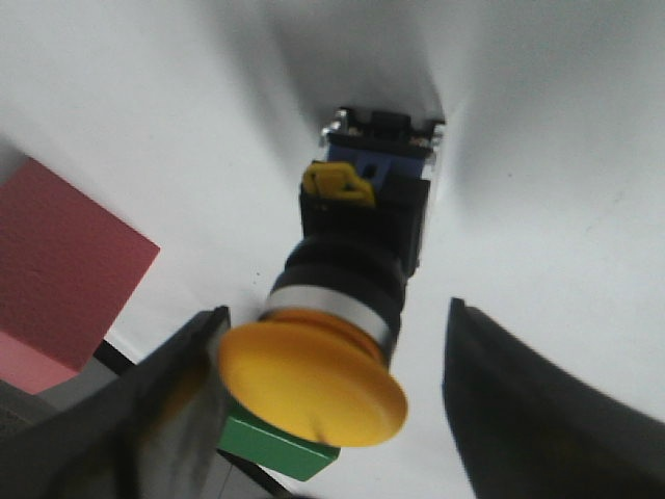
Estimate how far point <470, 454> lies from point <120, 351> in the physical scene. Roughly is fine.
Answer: A straight line from point <120, 351> to point <470, 454> would be 28 centimeters long.
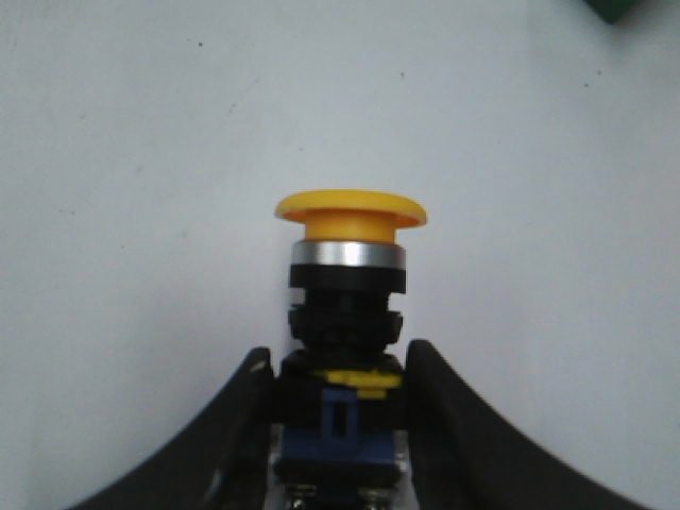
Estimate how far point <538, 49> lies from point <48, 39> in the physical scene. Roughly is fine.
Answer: A straight line from point <48, 39> to point <538, 49> would be 18 centimeters long.
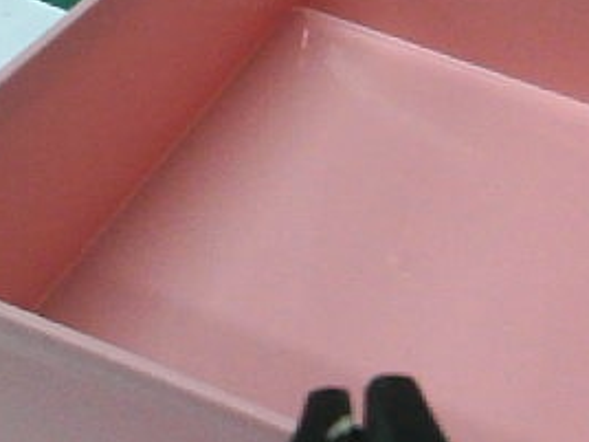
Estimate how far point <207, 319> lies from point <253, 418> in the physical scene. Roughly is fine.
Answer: A straight line from point <253, 418> to point <207, 319> would be 14 centimeters long.
